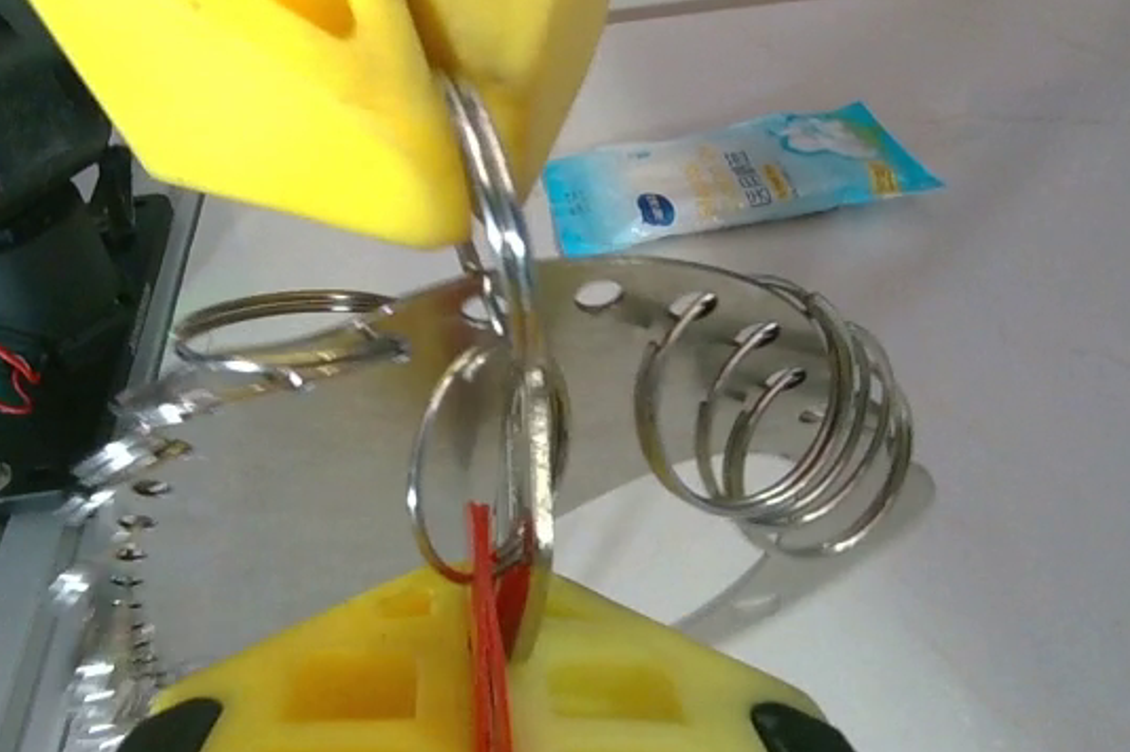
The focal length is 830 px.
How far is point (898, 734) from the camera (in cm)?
21.8
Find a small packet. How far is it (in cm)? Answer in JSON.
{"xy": [771, 165], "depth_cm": 39.7}
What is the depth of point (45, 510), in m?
0.301
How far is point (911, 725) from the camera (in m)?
0.219
